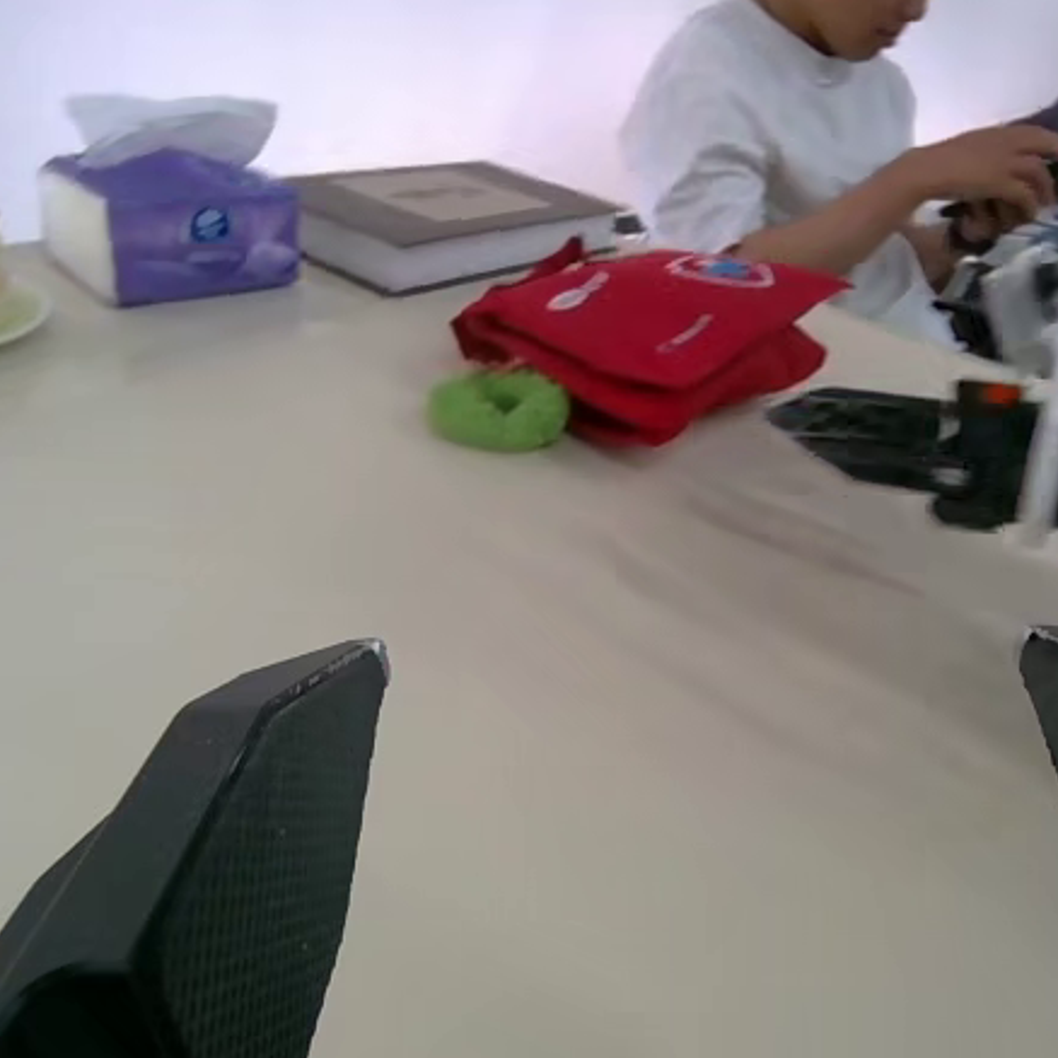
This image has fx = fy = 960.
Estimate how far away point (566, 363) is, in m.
0.487
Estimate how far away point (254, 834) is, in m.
0.069
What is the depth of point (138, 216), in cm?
52.0
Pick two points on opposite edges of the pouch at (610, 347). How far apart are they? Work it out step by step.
Physical size ≈ 21.4 cm
Endpoints: (460, 347), (822, 347)
Size in the image = 822 - 460 = 362 px
